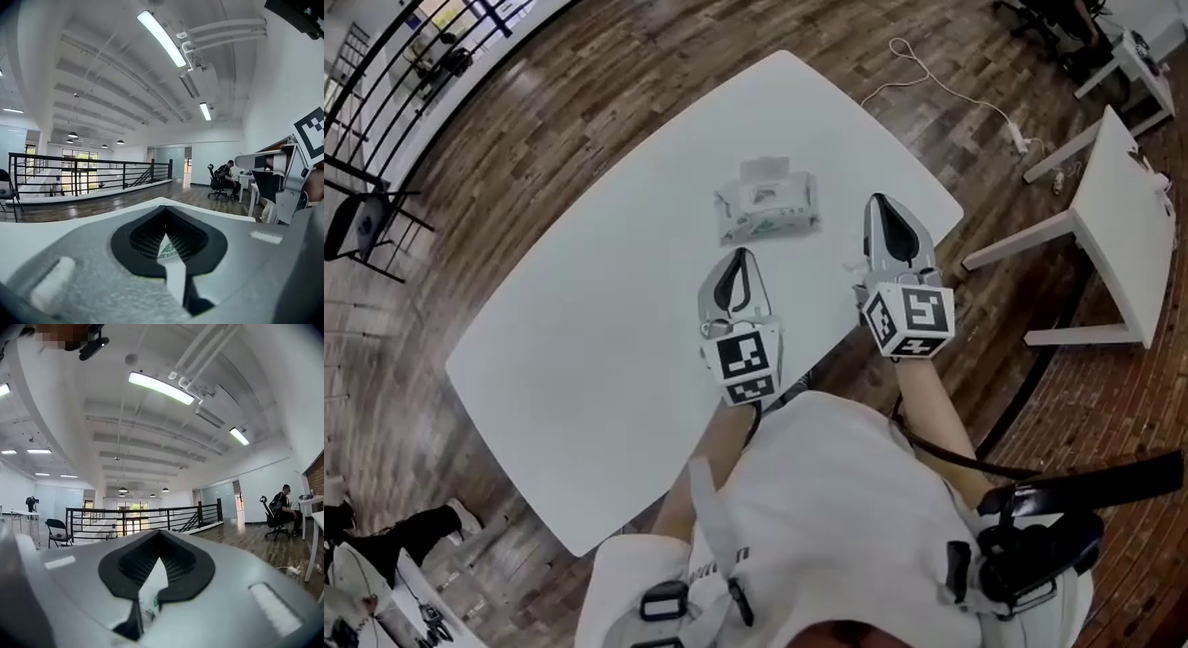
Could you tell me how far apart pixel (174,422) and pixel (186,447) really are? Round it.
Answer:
5 feet
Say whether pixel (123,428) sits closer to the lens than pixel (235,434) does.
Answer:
nope
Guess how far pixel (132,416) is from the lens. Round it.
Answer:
7 feet
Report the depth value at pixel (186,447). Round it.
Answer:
13 feet
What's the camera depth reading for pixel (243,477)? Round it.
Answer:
11 feet
